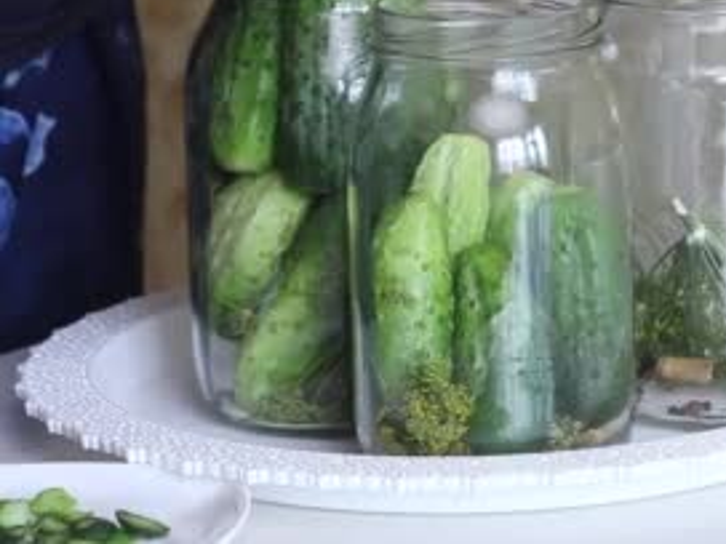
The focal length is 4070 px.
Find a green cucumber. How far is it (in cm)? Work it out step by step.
Pixel: (508, 324)
Edges: (503, 452), (513, 174)
Size in pixels = sqrt((513 - 503)**2 + (452 - 174)**2) = 278 px
Real size ~ 9.9 cm
Depth = focal length * real size / size in pixels = 4070 * 9.9 / 278 = 144.9 cm
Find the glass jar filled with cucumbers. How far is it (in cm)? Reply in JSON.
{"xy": [284, 158], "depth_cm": 152.3}
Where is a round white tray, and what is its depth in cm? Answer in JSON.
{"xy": [193, 441], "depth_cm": 147.0}
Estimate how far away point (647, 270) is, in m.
1.55
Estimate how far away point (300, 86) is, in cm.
151.6
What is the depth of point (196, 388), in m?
1.57
